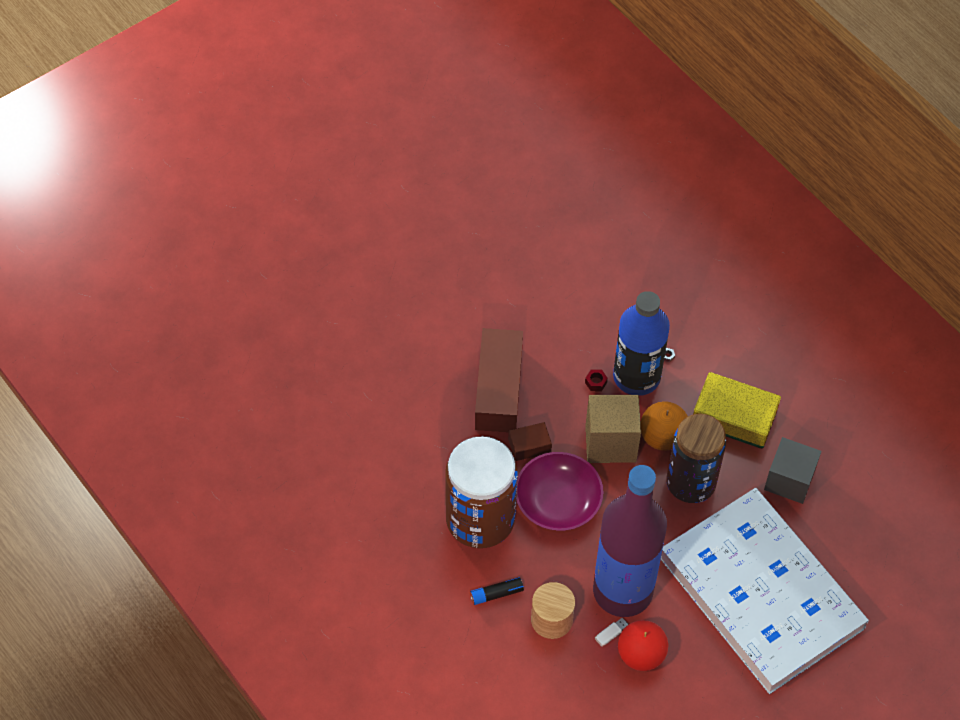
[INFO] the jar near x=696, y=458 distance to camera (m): 2.5
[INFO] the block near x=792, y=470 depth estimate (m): 2.5
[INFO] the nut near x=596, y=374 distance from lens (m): 2.7
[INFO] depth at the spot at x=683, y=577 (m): 2.5
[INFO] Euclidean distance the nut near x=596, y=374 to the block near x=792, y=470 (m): 0.3
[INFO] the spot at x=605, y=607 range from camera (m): 2.5
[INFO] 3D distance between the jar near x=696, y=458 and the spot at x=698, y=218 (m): 0.5
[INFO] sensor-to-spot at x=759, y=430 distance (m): 2.6
